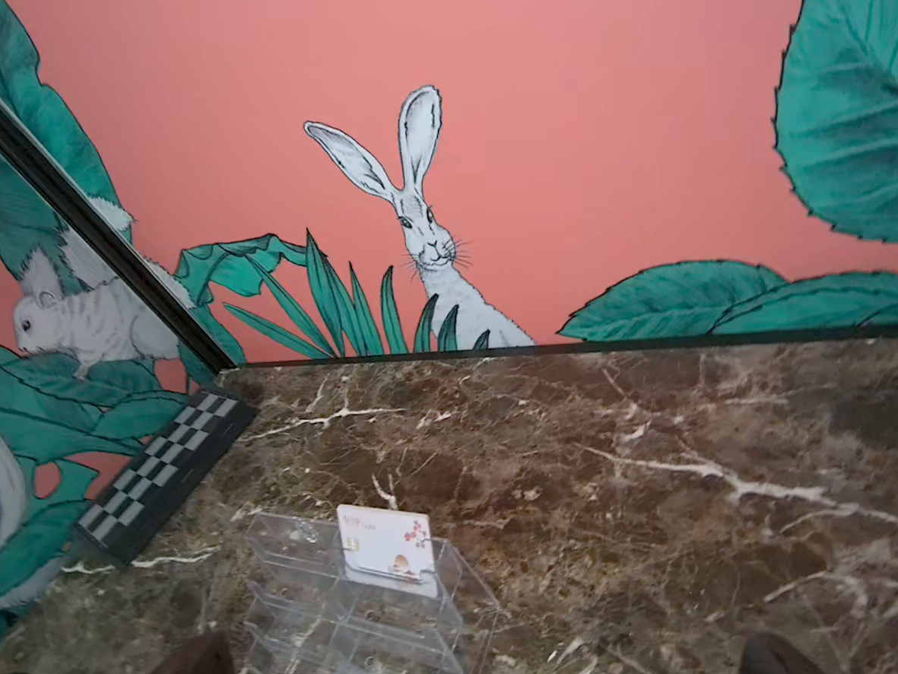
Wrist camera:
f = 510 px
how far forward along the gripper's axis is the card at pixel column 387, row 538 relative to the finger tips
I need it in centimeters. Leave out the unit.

21.6

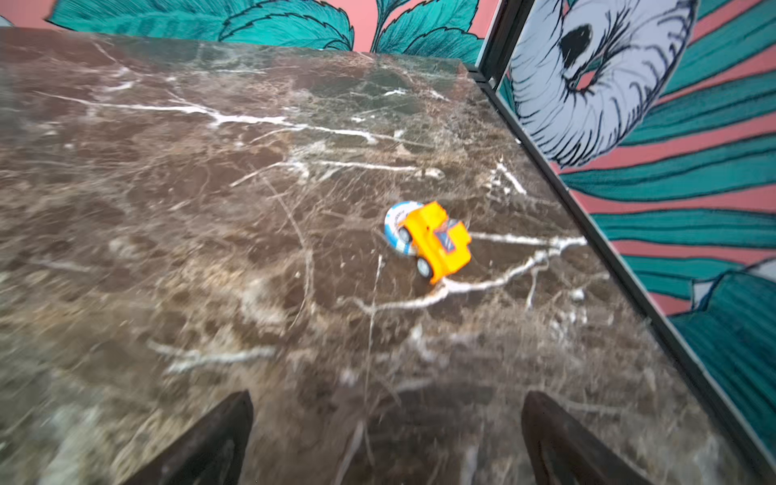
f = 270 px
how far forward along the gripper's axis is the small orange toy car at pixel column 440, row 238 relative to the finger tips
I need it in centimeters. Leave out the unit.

8.3

